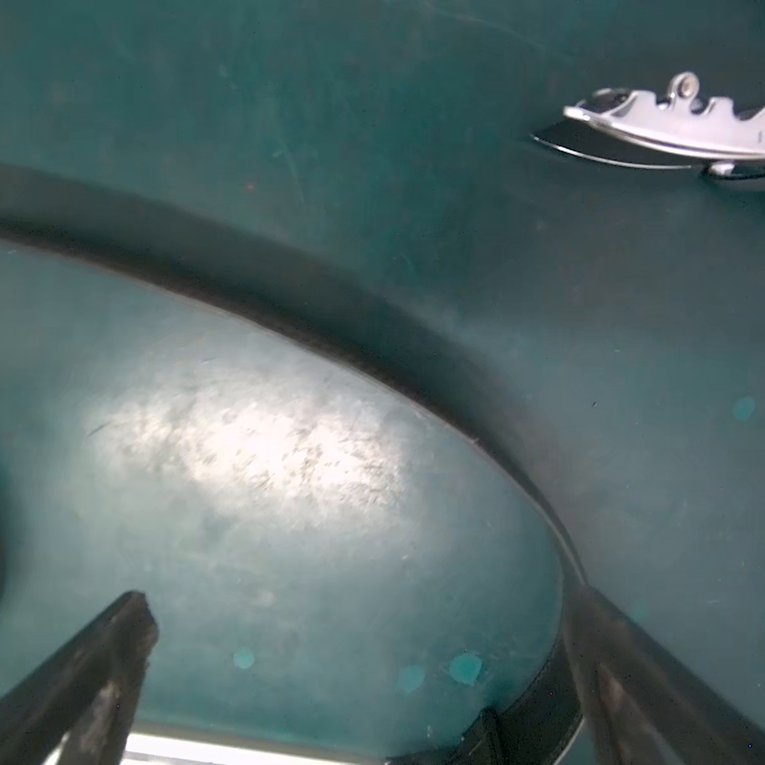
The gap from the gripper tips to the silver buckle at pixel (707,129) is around 6 in.
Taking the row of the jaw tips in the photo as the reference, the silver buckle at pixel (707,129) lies above it.
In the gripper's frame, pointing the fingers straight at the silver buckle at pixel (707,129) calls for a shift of 4 in to the right and 4 in up.
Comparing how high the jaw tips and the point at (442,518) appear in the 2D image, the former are lower.
